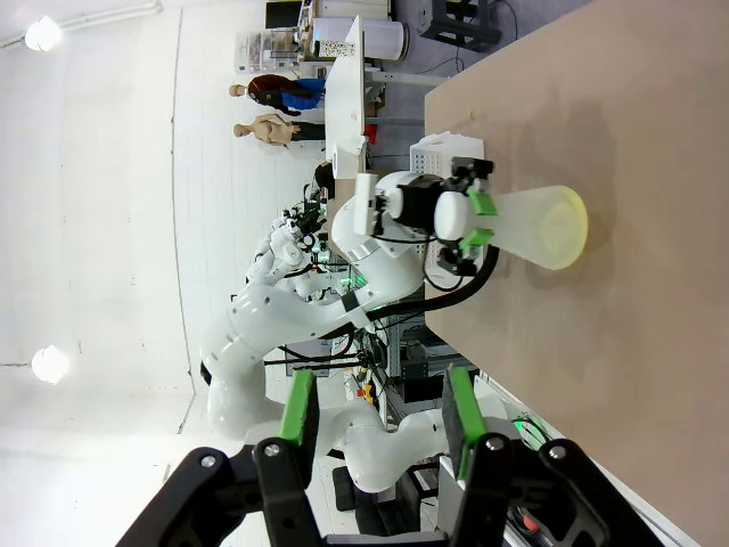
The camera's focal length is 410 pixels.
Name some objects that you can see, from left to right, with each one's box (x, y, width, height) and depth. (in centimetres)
- light bulb: [31, 345, 38, 39]; 246.9 cm
- mannequin: [229, 74, 97, 42]; 355.0 cm
- mannequin: [234, 114, 92, 33]; 415.6 cm
- white cylindrical container: [313, 17, 93, 43]; 311.9 cm
- white table: [325, 17, 122, 144]; 194.4 cm
- white plastic basket: [410, 132, 74, 46]; 87.3 cm
- black plastic stool: [418, 0, 83, 52]; 190.8 cm

